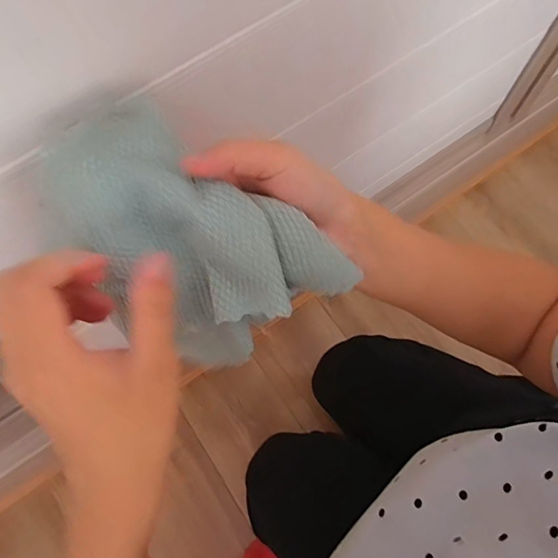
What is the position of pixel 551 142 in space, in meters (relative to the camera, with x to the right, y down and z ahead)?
(0.588, -0.296, 0.964)

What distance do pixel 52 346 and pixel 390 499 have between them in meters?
0.233

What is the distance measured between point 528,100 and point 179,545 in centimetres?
96.3

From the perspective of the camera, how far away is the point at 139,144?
24.2cm

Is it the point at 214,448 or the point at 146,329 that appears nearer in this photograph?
the point at 146,329

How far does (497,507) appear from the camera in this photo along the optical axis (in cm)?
24.7

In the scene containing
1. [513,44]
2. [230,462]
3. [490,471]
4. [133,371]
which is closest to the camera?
[133,371]

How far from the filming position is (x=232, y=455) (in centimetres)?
81.3

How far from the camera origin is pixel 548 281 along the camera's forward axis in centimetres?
32.3

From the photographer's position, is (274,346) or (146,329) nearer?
(146,329)

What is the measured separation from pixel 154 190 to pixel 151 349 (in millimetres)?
82

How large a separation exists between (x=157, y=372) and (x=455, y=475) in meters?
0.196

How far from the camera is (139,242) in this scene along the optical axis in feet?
0.791

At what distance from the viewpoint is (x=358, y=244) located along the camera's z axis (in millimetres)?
274

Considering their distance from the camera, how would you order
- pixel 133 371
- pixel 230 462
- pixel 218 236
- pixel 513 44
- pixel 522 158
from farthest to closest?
pixel 522 158 > pixel 230 462 > pixel 513 44 > pixel 218 236 > pixel 133 371

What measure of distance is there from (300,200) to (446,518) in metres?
0.207

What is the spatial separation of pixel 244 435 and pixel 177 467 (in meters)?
0.131

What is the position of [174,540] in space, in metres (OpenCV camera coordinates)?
(-0.181, 0.454, 0.775)

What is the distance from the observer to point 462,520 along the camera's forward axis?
0.850ft

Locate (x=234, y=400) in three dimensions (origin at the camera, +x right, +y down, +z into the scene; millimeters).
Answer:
(-83, 228, 837)

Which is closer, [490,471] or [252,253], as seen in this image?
[252,253]

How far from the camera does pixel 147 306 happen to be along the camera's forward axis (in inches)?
7.82

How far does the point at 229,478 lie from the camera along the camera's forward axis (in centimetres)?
80.0
